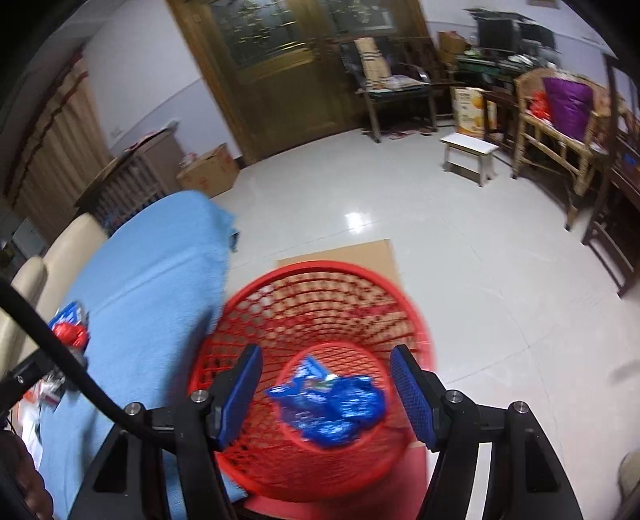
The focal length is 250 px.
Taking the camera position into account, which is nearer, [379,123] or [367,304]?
[367,304]

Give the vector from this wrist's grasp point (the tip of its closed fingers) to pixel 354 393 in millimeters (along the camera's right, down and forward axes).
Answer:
(33, 85, 118)

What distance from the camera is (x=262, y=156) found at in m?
2.324

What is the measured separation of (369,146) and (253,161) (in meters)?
1.240

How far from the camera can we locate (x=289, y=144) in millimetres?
2259

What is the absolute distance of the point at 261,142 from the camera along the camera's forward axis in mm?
2197

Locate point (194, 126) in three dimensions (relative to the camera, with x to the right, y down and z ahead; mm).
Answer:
(-1306, -1571, 1870)

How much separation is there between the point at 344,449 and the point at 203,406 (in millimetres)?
243

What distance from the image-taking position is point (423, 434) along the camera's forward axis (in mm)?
68

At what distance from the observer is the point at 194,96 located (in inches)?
64.11

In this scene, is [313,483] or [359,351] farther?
[359,351]

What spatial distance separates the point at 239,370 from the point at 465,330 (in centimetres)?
81.3

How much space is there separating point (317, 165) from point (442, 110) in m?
1.441

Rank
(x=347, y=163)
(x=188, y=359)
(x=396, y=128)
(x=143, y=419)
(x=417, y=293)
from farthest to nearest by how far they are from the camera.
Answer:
(x=396, y=128)
(x=347, y=163)
(x=417, y=293)
(x=188, y=359)
(x=143, y=419)

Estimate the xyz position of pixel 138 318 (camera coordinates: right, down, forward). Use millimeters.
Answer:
(-241, 47, 252)

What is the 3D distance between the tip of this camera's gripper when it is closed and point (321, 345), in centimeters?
23.2

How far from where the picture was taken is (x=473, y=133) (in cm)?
147.1

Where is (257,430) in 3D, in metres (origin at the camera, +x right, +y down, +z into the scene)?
(-0.083, 0.188, 0.264)

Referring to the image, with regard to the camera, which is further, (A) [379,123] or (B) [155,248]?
(A) [379,123]

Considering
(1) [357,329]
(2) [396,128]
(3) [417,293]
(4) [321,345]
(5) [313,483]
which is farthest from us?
(2) [396,128]

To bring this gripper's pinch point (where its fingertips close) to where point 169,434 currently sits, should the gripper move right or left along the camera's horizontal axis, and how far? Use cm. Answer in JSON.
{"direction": "left", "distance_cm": 5.2}

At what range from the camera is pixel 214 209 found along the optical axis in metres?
0.388

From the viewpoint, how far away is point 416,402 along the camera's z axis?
7.9cm

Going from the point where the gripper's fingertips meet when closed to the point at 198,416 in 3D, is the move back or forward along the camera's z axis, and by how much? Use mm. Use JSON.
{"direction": "back", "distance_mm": 68}

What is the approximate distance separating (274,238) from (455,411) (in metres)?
1.339

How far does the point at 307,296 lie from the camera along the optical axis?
303 mm

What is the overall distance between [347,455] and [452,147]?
1.496 meters
